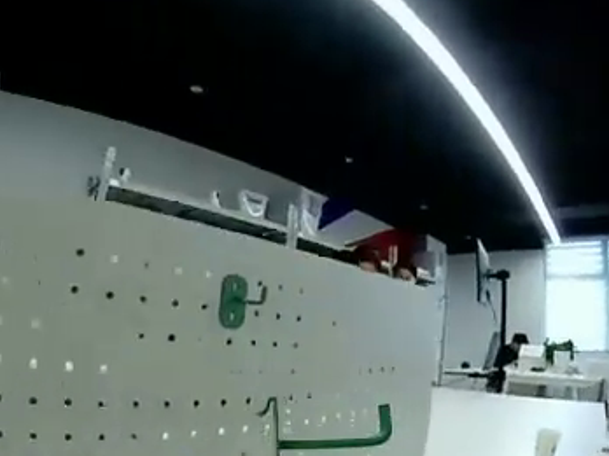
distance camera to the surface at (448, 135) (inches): 124
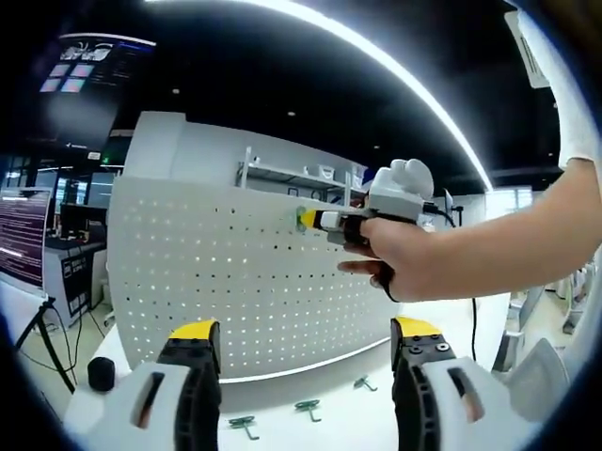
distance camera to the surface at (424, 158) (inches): 130
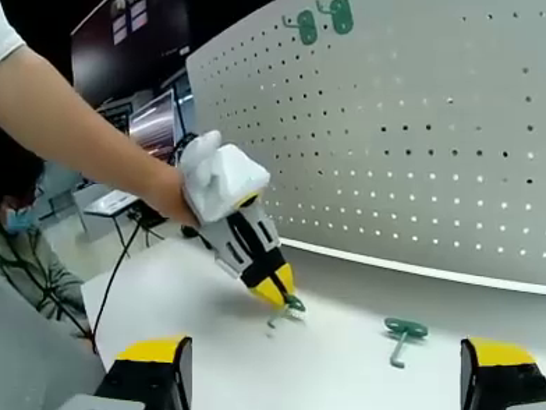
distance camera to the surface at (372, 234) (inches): 14
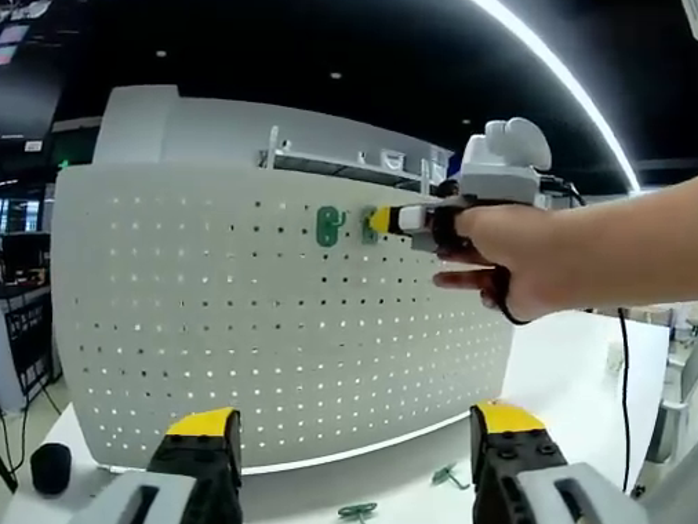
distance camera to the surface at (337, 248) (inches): 13
